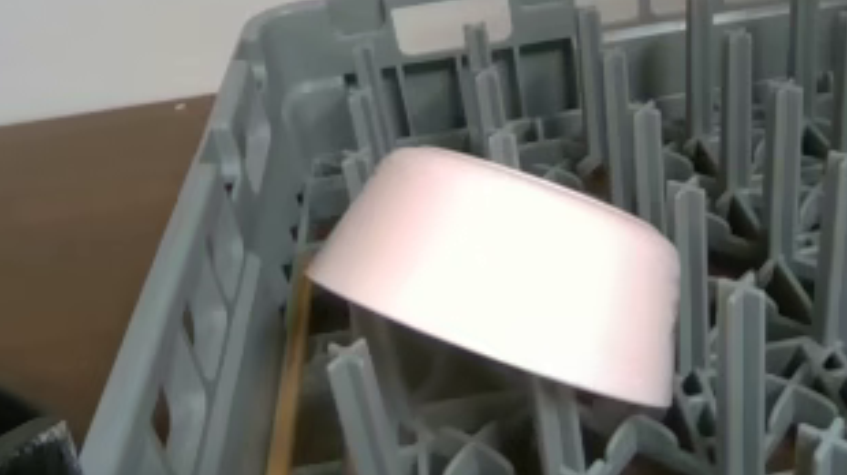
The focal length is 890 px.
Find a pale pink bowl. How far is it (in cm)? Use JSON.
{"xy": [490, 257], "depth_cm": 23.6}
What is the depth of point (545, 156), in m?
0.477
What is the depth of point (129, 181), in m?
0.538
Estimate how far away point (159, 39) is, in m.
0.614
